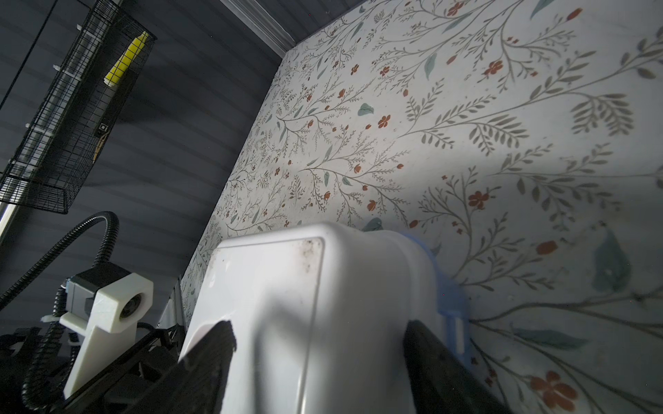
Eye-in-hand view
Q: From this vantage point, how far off is the spot at (147, 213)? No need to be exact.
A: 630 mm or so.
Q: From where this photo was taken, how far away is the spot at (400, 202)? No need to be exact.
A: Looks like 221 mm.
Q: Distance, the spot at (400, 202) to the spot at (258, 228)? No need to be exact.
A: 283 mm
Q: What's the camera depth reading for the spot at (163, 390)? No need to be exact.
A: Close to 61 mm.
Q: What distance is there between the spot at (163, 390) and the spot at (246, 339)? No need to be exact.
A: roughly 52 mm
Q: depth of the spot at (258, 228)
No need to be exact.
A: Around 426 mm.
Q: Is the spot at (246, 339) nearer to the point the photo was taken from than the spot at (59, 128)? True or false?
A: true
